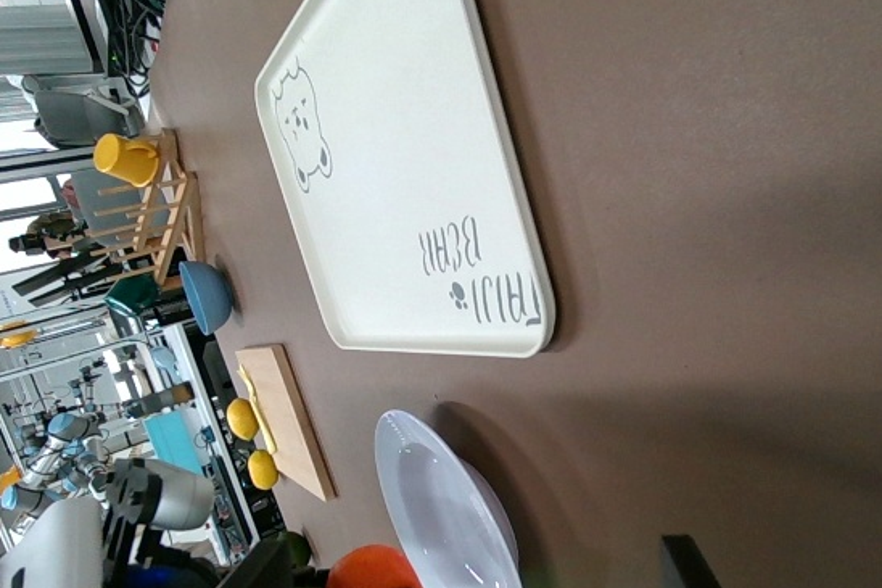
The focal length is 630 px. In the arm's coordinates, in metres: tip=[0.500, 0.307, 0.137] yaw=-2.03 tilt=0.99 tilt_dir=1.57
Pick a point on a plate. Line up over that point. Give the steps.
Plate: at (457, 558)
Going straight down, the gripper lands at: (779, 370)
Gap right in the picture ≈ -0.237 m
Gap up in the picture ≈ -0.310 m
Picture right, in the arm's axes = (cos(yaw), sin(yaw)) = (cos(-2.03), sin(-2.03)) = (-0.443, -0.896)
Picture up, in the arm's axes = (-sin(yaw), cos(yaw)) = (0.896, -0.443)
Move = gap right * picture right + gap up * picture up = -0.237 * (-0.443, -0.896) + (-0.310) * (0.896, -0.443) = (-0.173, 0.350) m
Goal = tip + move = (0.500, 0.307) + (-0.173, 0.350) = (0.327, 0.657) m
Length of the move = sqrt((-0.173)^2 + 0.350^2) = 0.390 m
Lined up before moving (within 0.02 m)? 0.390 >= 0.02, so no
